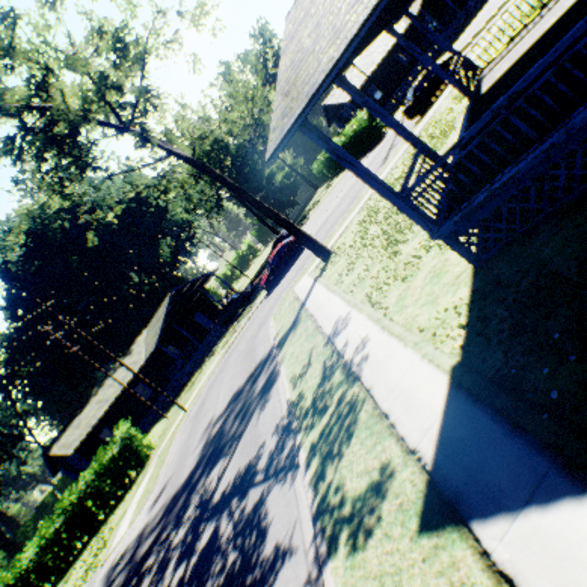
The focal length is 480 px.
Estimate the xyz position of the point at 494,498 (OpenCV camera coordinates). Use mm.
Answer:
(2130, 2132, 5460)

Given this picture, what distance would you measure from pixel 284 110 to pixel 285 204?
62457mm

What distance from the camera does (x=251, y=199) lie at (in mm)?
23730

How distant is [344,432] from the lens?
972cm

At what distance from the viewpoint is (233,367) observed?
28346mm

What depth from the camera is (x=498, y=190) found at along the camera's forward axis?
7.99m

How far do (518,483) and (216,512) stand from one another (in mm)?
10395

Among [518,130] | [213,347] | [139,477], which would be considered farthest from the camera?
[213,347]

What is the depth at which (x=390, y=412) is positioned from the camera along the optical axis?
8635 mm

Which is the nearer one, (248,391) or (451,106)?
(248,391)

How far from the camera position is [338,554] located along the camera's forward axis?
24.2 ft

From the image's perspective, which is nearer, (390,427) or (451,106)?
(390,427)

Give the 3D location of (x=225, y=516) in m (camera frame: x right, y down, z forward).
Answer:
(-1.69, 5.48, 13.05)

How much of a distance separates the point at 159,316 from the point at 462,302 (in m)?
45.3

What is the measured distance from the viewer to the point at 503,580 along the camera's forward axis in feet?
15.7

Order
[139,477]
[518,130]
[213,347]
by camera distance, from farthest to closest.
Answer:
[213,347], [139,477], [518,130]

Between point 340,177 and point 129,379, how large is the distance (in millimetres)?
29992

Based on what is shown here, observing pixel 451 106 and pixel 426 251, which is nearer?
pixel 426 251

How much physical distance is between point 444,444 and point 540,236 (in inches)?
152

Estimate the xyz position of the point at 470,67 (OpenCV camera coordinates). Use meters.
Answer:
(6.15, -7.86, 15.77)

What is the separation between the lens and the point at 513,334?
6930 mm

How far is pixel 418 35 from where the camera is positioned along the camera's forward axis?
1937 inches

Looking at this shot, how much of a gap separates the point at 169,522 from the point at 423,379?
508 inches
